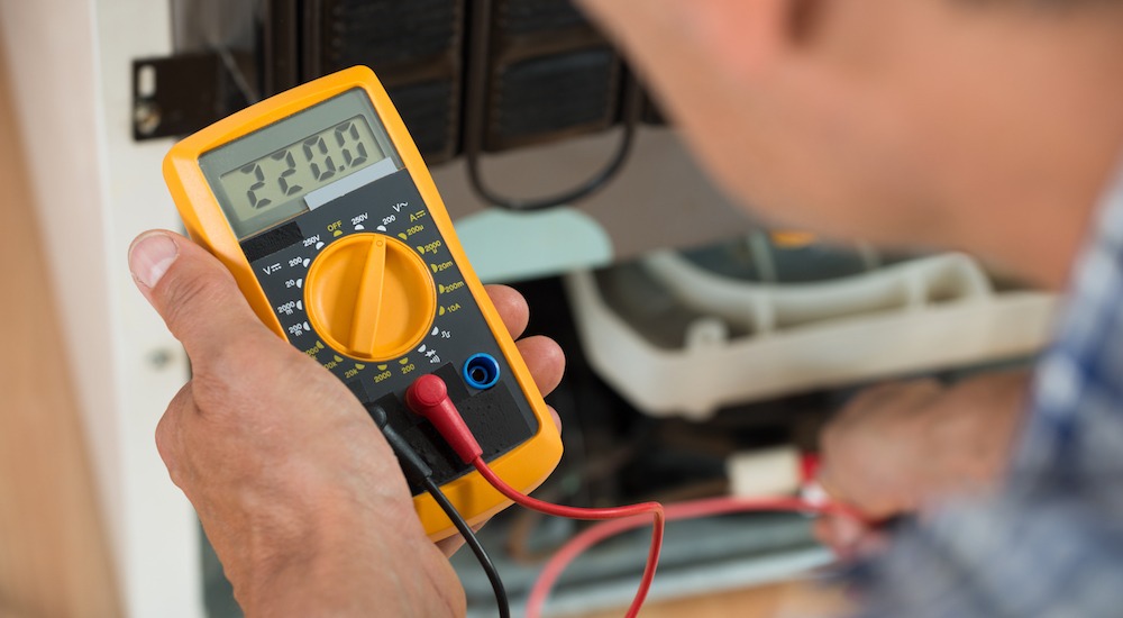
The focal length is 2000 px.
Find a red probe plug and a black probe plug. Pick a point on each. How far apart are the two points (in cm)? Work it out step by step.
Red probe plug: at (443, 415), depth ≈ 60.4 cm
Black probe plug: at (401, 447), depth ≈ 59.2 cm
Difference across the image ≈ 1.5 cm
Depth difference = 60.4 - 59.2 = 1.2 cm
Distance = √(difference across the image² + depth difference²) = √(1.5² + 1.2²) = 1.9 cm
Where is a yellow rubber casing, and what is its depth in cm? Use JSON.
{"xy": [231, 255], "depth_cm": 59.1}
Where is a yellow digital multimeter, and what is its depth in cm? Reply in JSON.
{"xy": [366, 273], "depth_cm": 60.6}
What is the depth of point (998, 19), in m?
0.422
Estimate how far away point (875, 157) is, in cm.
46.1
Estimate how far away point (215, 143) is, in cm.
59.0
